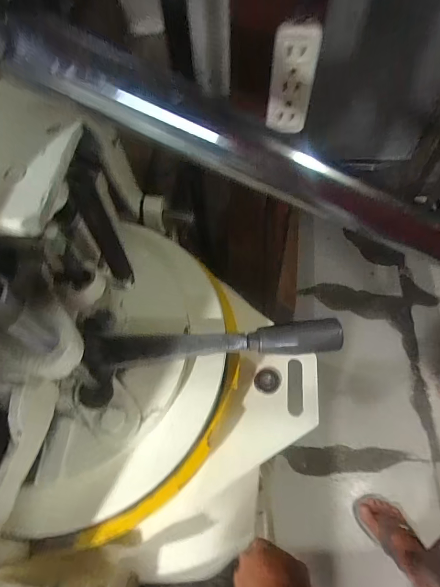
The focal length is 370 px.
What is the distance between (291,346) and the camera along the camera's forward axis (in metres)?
0.400

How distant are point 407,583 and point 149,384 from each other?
3.642ft

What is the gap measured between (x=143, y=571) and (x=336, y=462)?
872 millimetres

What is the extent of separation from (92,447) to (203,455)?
119 mm

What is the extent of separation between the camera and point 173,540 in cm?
46.1

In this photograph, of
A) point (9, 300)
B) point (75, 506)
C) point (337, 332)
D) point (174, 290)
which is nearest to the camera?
point (9, 300)

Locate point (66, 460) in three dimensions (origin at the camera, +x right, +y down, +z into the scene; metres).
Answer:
(-0.146, 0.159, 0.354)

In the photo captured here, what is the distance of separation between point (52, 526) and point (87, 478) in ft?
0.170

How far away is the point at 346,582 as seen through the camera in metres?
1.025

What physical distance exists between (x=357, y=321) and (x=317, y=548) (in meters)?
0.756

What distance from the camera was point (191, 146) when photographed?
0.170 m

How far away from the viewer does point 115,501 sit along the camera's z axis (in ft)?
1.177

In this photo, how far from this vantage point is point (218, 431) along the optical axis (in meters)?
0.468

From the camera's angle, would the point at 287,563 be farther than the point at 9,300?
Yes

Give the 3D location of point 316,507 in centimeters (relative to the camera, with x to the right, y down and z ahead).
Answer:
(29.3, 64.7, 112.1)

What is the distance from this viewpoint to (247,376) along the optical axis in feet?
1.661

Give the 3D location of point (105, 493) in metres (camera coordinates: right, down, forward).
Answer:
(-0.110, 0.192, 0.355)

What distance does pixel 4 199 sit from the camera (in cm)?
23.1

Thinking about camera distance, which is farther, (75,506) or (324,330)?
(324,330)

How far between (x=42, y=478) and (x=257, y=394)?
0.266 metres

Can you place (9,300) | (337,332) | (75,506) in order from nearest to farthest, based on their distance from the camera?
1. (9,300)
2. (75,506)
3. (337,332)

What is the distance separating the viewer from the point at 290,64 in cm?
37.1

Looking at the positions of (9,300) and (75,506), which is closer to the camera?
(9,300)
